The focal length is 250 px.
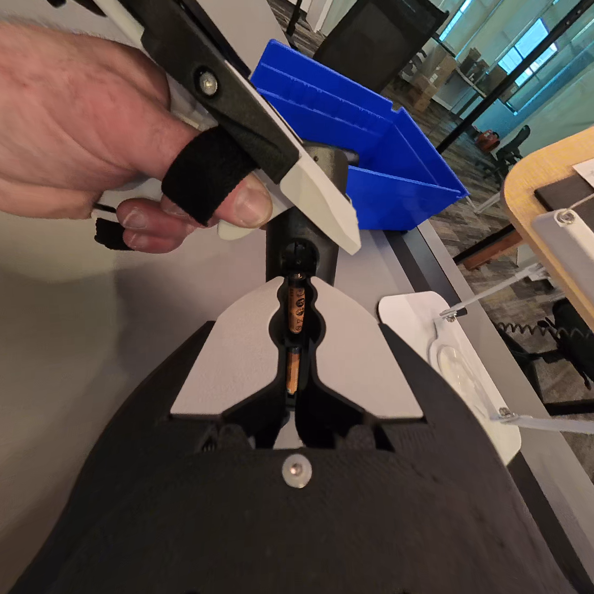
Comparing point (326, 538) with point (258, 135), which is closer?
point (326, 538)

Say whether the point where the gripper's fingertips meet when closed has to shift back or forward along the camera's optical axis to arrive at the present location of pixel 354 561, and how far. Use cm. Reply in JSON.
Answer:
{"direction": "back", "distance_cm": 10.5}

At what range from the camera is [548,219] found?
0.202m

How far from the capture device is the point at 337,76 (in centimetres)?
35.6

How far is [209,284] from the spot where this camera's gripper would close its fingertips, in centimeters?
11.2

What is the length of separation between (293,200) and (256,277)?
0.502 ft

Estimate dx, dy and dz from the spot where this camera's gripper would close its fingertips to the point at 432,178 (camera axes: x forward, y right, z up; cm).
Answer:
(27.8, 22.9, 19.2)

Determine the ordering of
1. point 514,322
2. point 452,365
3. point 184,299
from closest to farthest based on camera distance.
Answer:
point 184,299 → point 452,365 → point 514,322

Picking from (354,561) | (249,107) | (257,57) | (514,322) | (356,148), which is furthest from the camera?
(514,322)

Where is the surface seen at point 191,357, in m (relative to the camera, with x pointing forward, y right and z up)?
(0.079, -0.033, -0.019)

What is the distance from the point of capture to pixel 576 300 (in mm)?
197

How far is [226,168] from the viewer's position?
9.7cm

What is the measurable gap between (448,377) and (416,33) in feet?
3.958

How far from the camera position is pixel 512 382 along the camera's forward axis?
388 mm

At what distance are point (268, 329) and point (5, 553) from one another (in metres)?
0.162

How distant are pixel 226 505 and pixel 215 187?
0.098 meters

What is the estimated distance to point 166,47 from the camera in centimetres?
7.6

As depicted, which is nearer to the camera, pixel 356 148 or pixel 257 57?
pixel 356 148

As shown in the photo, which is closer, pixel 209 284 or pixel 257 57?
pixel 209 284

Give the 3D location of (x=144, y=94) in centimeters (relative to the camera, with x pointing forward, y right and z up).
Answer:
(9.2, -5.6, 7.5)

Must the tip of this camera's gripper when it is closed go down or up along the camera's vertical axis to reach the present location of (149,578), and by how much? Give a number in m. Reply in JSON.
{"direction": "down", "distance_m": 0.051}

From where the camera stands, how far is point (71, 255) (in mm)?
183

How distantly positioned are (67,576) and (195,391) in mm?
35

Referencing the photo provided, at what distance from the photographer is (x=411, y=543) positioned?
41 millimetres

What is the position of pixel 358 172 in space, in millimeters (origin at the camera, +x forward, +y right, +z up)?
(244, 61, 122)

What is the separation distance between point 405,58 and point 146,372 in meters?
1.270

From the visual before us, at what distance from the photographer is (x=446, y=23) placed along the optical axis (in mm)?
4438
